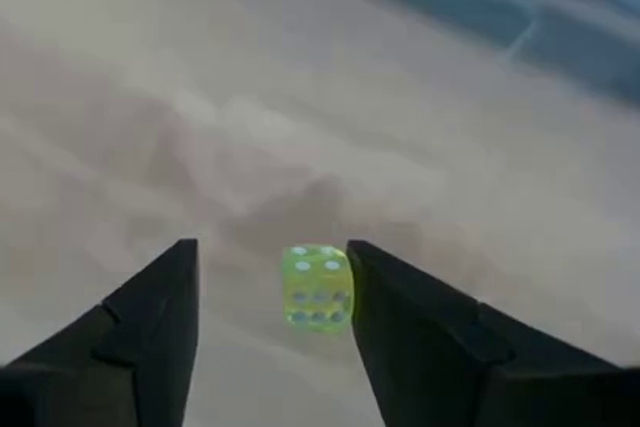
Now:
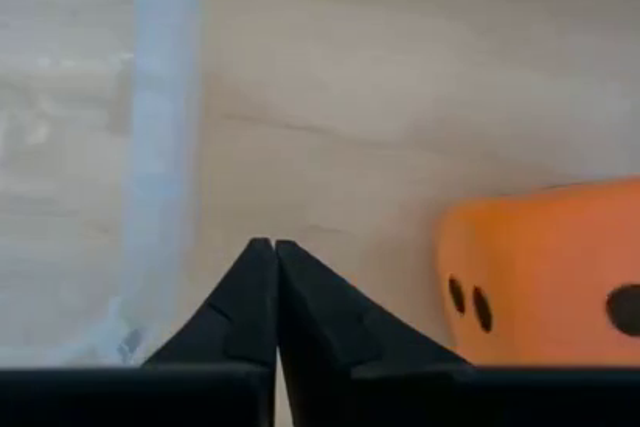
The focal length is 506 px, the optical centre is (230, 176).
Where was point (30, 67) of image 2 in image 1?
[319, 156]
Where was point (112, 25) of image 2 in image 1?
[424, 142]
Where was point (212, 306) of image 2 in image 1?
on the gripper
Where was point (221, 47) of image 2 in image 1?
[541, 208]
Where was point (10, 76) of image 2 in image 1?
[294, 158]
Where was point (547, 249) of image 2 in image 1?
out of view
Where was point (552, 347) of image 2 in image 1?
out of view
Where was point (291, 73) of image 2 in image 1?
[613, 264]
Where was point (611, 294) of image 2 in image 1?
out of view
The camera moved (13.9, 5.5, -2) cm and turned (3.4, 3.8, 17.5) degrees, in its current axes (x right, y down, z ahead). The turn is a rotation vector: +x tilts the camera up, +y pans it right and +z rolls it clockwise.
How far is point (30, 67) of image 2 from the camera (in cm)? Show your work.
Match in image 1: (319, 156)
Lens distortion: small
Without the rotation = (319, 156) rotated by (-3.4, -3.8, -17.5) degrees = (280, 165)
Disparity in x = 280 − 30 = 250 px
Pixels from centre = 280 − 230 = 50 px
Depth = (focal length × move right − pixels from centre × move ahead) ÷ disparity = (506 × 13.9 − 50 × (-2)) ÷ 250 = (7033.4 − (-100)) ÷ 250 = 7133.4 ÷ 250 = 28.5 cm
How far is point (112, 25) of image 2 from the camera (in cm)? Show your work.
Match in image 1: (424, 142)
Lens distortion: small
Without the rotation = (424, 142) rotated by (-3.4, -3.8, -17.5) degrees = (372, 122)
Disparity in x = 372 − 112 = 260 px
Pixels from centre = 372 − 230 = 142 px
Depth = (focal length × move right − pixels from centre × move ahead) ÷ disparity = (506 × 13.9 − 142 × (-2)) ÷ 260 = (7033.4 − (-284)) ÷ 260 = 7317.4 ÷ 260 = 28.1 cm
